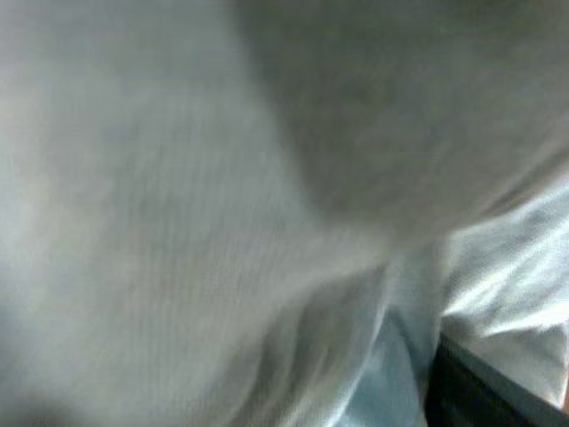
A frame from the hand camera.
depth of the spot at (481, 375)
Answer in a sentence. The spot at (481, 375) is at a depth of 6.9 centimetres.
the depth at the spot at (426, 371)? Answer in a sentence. From the lens, the spot at (426, 371) is about 8.8 centimetres away.
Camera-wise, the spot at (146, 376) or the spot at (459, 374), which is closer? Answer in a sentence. Comparing how far the spot at (146, 376) and the spot at (459, 374) are from the camera, the nearer is the spot at (459, 374).
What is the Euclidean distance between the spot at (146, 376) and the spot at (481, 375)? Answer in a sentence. The spot at (146, 376) and the spot at (481, 375) sit about 9.3 centimetres from each other.
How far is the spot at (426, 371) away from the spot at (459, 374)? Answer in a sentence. The segment joining the spot at (426, 371) and the spot at (459, 374) has a length of 1.7 centimetres.
